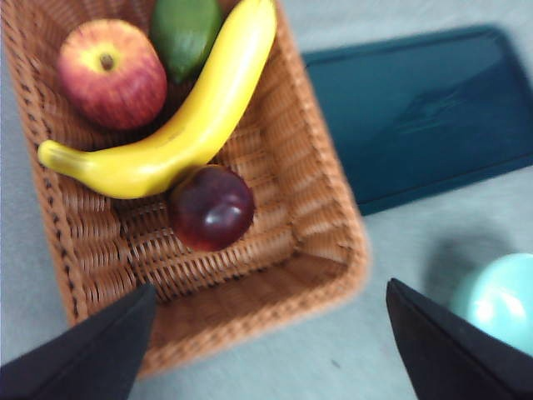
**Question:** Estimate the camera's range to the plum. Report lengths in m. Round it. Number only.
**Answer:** 0.24

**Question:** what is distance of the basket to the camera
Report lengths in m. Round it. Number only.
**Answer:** 0.28

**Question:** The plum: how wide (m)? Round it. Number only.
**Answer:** 0.06

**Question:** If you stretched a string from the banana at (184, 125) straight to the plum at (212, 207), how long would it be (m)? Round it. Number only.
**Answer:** 0.07

